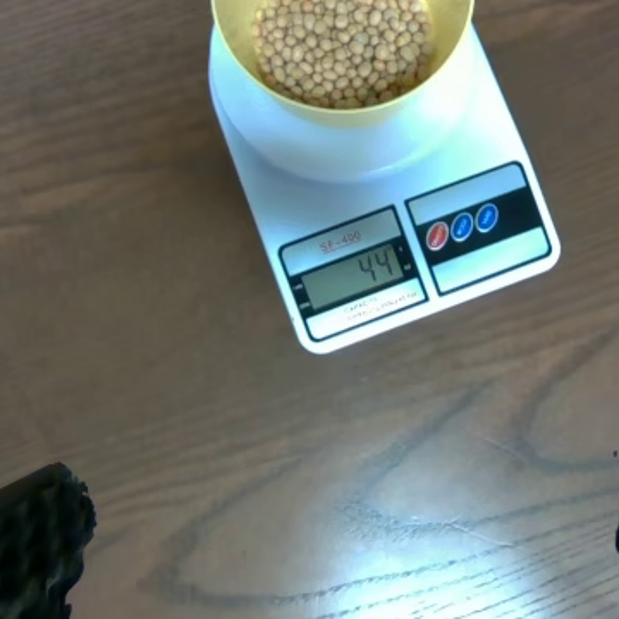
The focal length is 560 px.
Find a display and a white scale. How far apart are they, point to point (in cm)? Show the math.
Display: pixel (368, 269), depth ≈ 30.3 cm
White scale: pixel (399, 207), depth ≈ 30.3 cm
Difference across the image ≈ 3.7 cm
Depth difference = 30.3 - 30.3 = 0.0 cm
Distance = √(difference across the image² + depth difference²) = √(3.7² + 0.0²) = 3.7 cm
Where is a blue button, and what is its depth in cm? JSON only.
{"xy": [487, 214], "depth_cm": 30.4}
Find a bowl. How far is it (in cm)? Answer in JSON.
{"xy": [231, 33], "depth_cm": 26.0}
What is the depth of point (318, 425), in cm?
31.2
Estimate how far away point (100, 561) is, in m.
0.305
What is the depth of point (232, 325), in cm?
31.9
